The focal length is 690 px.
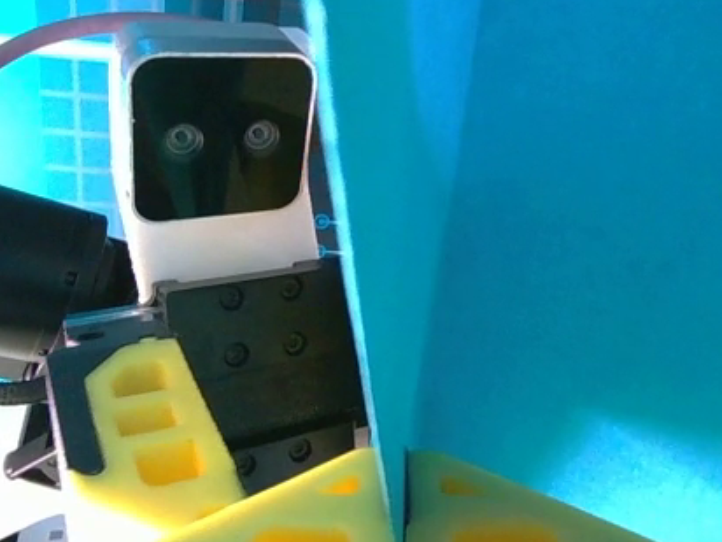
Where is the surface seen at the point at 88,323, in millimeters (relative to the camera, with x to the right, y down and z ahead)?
(-66, 13, 171)

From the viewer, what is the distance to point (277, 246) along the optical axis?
184 millimetres

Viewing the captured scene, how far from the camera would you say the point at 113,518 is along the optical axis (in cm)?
11.3

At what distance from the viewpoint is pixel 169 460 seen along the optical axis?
4.92 inches

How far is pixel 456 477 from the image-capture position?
0.080 meters

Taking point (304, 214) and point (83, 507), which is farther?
point (304, 214)

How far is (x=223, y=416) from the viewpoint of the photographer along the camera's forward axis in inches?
6.77

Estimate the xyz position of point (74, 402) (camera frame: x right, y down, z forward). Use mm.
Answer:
(-53, 24, 130)

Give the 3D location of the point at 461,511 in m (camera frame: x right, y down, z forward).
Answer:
(0.011, 0.025, 0.073)

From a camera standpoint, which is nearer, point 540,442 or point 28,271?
point 540,442

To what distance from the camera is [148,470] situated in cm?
12.3

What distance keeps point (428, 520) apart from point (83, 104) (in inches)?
25.08

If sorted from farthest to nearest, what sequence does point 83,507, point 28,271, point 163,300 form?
point 28,271 → point 163,300 → point 83,507

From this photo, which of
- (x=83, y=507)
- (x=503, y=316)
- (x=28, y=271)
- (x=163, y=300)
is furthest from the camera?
(x=28, y=271)

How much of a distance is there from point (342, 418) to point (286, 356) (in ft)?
0.076

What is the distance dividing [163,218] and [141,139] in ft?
0.071

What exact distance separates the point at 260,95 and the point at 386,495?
0.366 ft

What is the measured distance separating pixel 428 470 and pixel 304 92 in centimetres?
10.6

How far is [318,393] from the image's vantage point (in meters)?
0.183

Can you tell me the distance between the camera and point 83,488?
0.378ft

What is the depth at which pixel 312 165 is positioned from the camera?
18.7cm

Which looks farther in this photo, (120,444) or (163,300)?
(163,300)

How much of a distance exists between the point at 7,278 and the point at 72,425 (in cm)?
10.7
